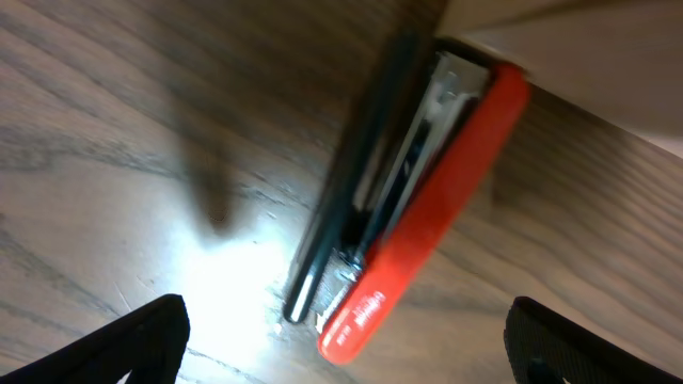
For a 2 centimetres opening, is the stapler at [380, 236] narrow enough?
No.
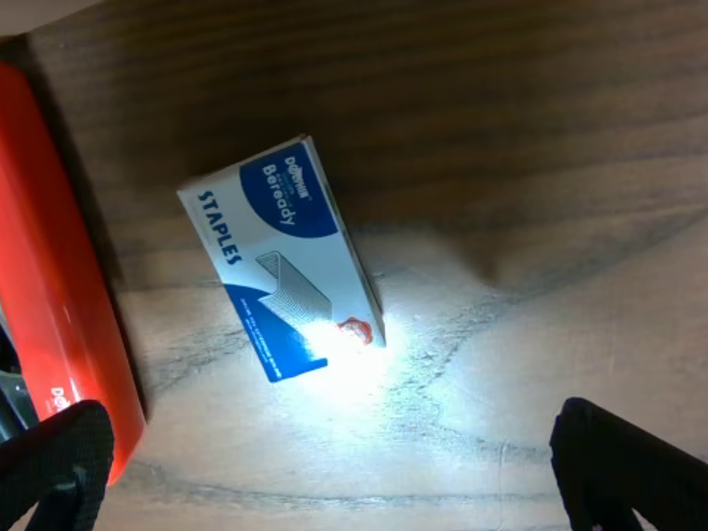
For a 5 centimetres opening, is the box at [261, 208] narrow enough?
Yes.
